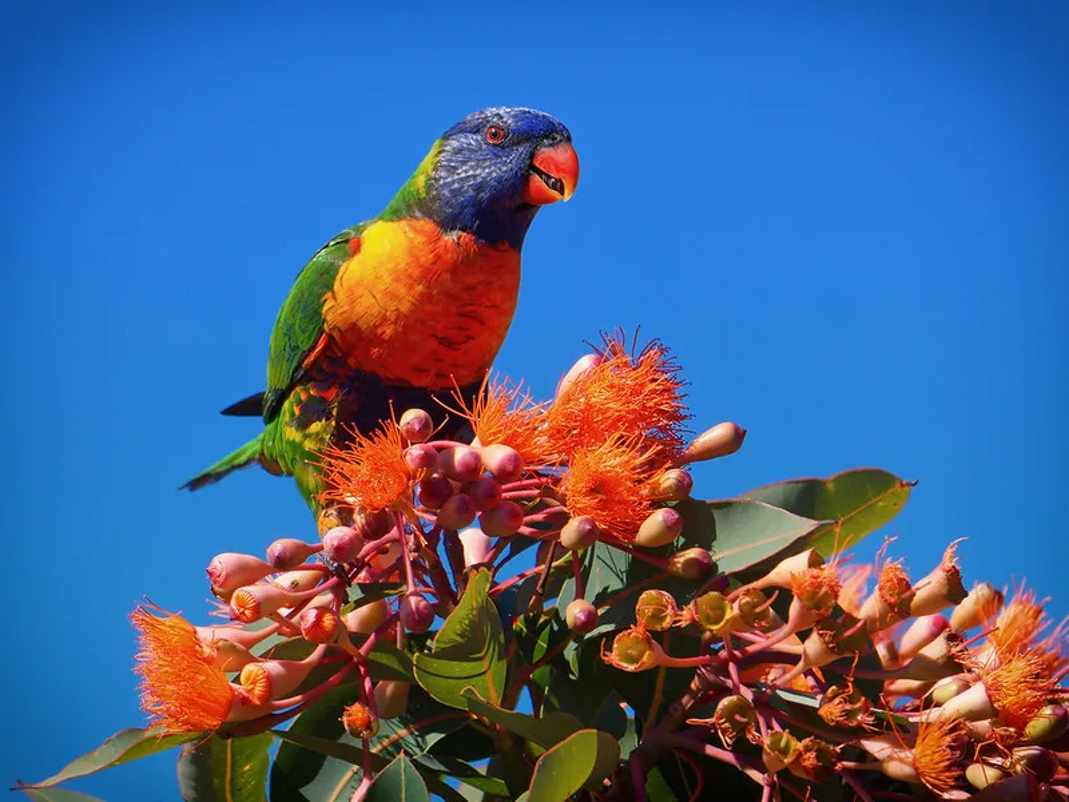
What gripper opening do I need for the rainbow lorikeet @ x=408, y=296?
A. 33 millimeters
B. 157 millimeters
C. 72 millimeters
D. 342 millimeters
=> C.
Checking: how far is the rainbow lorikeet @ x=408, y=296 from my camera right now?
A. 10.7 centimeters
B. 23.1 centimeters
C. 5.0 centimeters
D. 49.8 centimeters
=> D.
